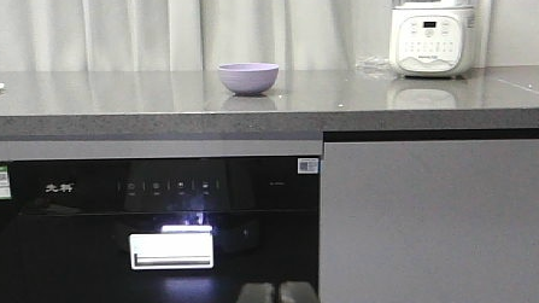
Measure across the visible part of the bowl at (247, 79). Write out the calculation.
True size ~ 11.5 cm
Endpoints: (220, 79), (275, 79)
Size in pixels = 275 - 220 = 55 px
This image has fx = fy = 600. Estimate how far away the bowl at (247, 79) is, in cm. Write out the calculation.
Depth = focal length * true size / size in pixels = 600 * 11.5 / 55 = 125.5 cm
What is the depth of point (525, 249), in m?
1.202
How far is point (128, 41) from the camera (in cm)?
170.0
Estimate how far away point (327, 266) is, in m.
1.210
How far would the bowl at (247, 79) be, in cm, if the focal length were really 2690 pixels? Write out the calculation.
Depth = focal length * true size / size in pixels = 2690 * 11.5 / 55 = 562.5 cm
